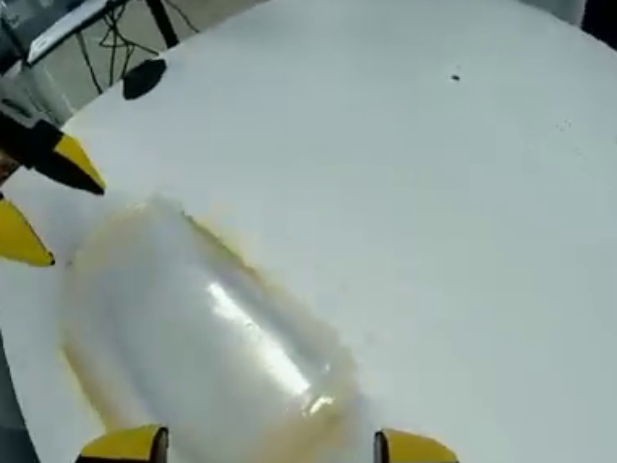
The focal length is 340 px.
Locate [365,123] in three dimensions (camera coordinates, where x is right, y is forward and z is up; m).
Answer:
(0.059, 0.329, 0.108)

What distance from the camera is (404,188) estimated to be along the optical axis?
0.275 m

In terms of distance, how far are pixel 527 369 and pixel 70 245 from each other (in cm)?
42.5

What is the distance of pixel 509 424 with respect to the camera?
16.1cm

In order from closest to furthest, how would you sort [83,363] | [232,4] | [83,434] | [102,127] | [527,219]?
1. [83,434]
2. [83,363]
3. [527,219]
4. [102,127]
5. [232,4]

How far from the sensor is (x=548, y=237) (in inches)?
9.07

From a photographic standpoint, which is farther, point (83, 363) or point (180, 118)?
point (180, 118)

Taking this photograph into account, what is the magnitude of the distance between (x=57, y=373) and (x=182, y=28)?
3.074 m

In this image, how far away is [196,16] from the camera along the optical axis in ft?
8.567

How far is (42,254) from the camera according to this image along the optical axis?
0.143 m

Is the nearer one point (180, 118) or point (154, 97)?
point (180, 118)

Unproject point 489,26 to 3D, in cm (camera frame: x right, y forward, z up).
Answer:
(33.3, 46.6, 36.9)

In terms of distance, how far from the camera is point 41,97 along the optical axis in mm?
1334

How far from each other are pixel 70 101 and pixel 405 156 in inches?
83.44

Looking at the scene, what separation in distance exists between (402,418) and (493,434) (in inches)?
2.46

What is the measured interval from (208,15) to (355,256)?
3.216 metres

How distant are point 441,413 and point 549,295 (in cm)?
12.1

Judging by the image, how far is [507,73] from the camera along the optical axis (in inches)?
14.54

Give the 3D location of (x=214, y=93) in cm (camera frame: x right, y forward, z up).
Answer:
(-11.8, 41.1, 18.5)

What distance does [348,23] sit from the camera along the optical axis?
49.3 cm

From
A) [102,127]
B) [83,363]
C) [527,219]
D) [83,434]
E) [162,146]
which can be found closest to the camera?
[83,434]

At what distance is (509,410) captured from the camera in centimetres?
16.7
